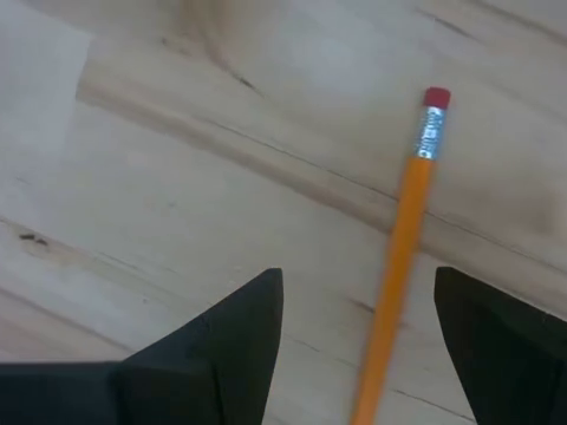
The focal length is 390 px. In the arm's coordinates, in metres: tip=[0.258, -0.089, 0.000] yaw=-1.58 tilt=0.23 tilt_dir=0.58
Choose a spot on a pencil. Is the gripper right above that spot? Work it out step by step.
Pencil: pixel (398, 249)
Where the gripper would land: (360, 264)
Error right in the image ≈ 0.012 m
Error up in the image ≈ 0.006 m
Image right, in the arm's axes = (cos(yaw), sin(yaw)) = (cos(-1.58), sin(-1.58)) = (-0.009, -1.000)
Image up, in the arm's axes = (-sin(yaw), cos(yaw)) = (1.000, -0.009)
Move = error right · image right + error up · image up = 0.012 · (-0.009, -1.000) + 0.006 · (1.000, -0.009) = (0.006, -0.012) m
Goal = tip + move = (0.258, -0.089) + (0.006, -0.012) = (0.264, -0.101) m
Length of the move = √(0.006² + (-0.012)²) = 0.013 m
Lined up (within 0.02 m)? 0.013 < 0.02, so yes
